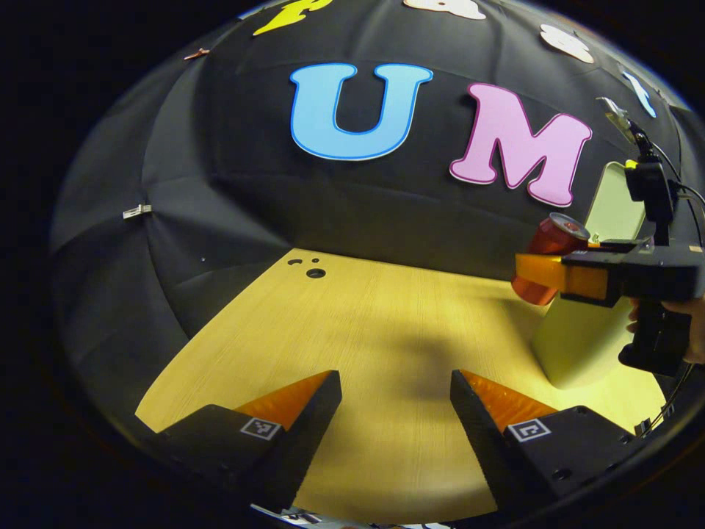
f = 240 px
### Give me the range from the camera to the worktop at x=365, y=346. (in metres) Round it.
~0.42 m.

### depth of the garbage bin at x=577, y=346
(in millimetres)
~235 mm.

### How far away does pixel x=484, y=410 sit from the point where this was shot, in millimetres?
~81 mm.

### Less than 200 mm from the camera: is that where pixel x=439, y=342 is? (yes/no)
No.

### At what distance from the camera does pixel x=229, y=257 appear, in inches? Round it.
~28 in.

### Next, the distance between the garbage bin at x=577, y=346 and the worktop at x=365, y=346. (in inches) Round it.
~16 in.

